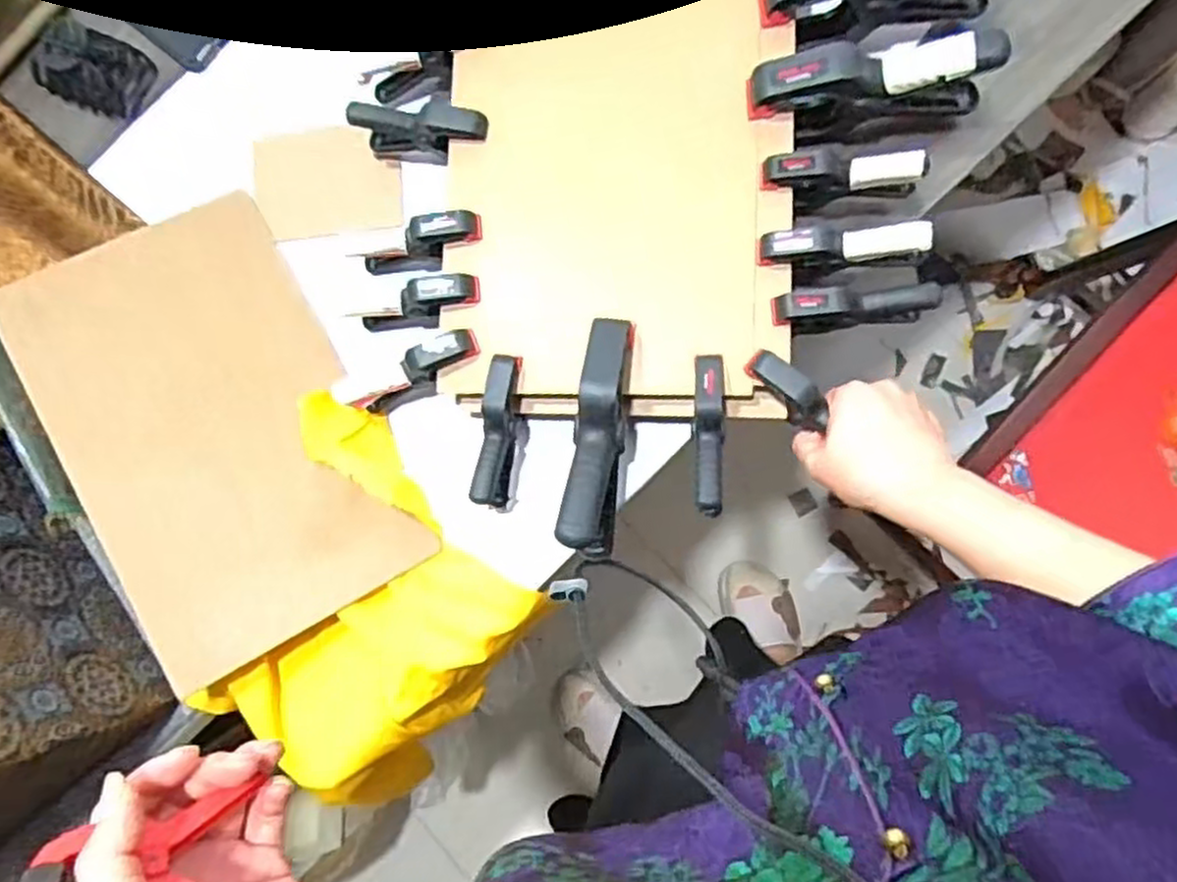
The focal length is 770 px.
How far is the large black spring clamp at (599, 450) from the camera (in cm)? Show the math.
Edges: (614, 318), (582, 552)
Actual span ≈ 17.3 cm
Apparent span = √((614 - 582)² + (552 - 318)²) = 236 px
Depth = focal length · actual span / apparent span = 770 · 17.3 / 236 = 56.4 cm
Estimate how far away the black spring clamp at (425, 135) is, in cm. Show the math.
Edges: (347, 121), (487, 134)
Actual span ≈ 11.5 cm
Apparent span = √((487 - 347)² + (134 - 121)²) = 141 px
Depth = focal length · actual span / apparent span = 770 · 11.5 / 141 = 62.8 cm
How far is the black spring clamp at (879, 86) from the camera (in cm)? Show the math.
Edges: (748, 95), (1010, 56)
Actual span ≈ 19.7 cm
Apparent span = √((1010 - 748)² + (95 - 56)²) = 265 px
Depth = focal length · actual span / apparent span = 770 · 19.7 / 265 = 57.2 cm
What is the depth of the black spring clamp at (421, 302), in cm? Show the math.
Edges: (364, 316), (479, 302)
Actual span ≈ 9.3 cm
Apparent span = √((479 - 364)² + (316 - 302)²) = 116 px
Depth = focal length · actual span / apparent span = 770 · 9.3 / 116 = 61.7 cm
